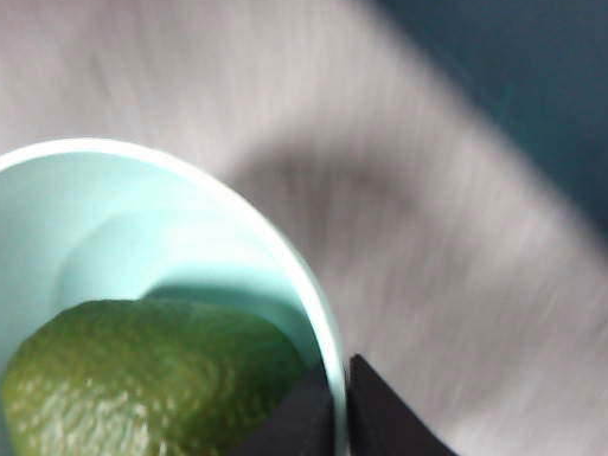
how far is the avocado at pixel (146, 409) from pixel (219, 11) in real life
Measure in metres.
0.143 m.

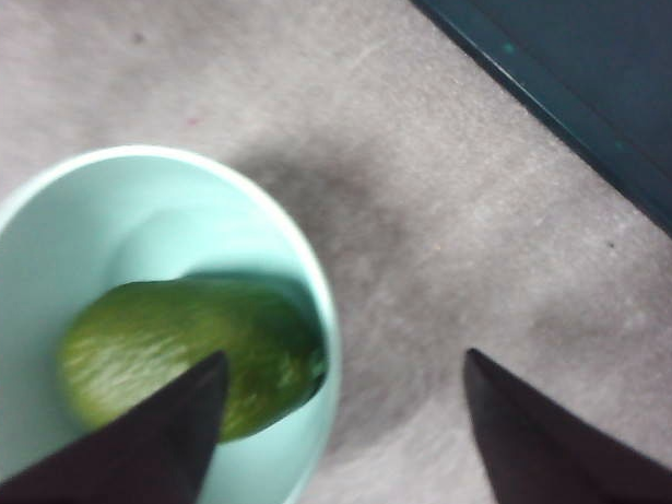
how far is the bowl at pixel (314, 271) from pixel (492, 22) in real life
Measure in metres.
0.114 m.

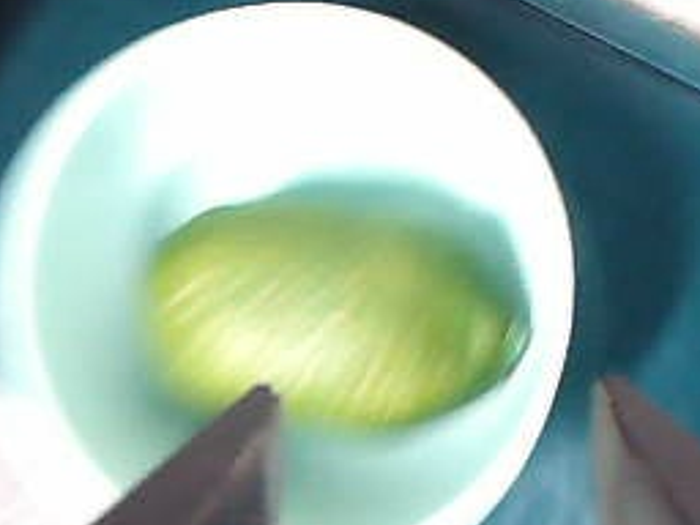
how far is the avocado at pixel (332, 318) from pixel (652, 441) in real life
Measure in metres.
0.150 m.

